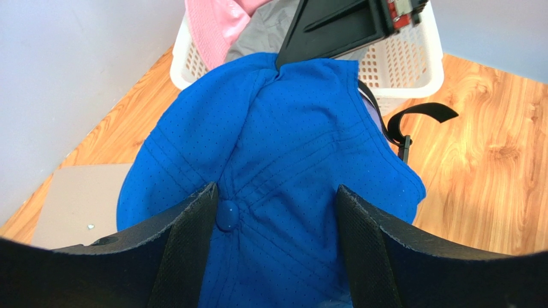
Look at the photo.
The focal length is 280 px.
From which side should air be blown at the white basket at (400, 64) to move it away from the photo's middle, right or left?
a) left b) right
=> a
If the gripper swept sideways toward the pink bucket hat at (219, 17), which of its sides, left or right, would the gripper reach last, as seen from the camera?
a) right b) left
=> b
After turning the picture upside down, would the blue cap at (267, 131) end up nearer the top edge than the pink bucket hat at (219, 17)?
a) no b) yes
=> b
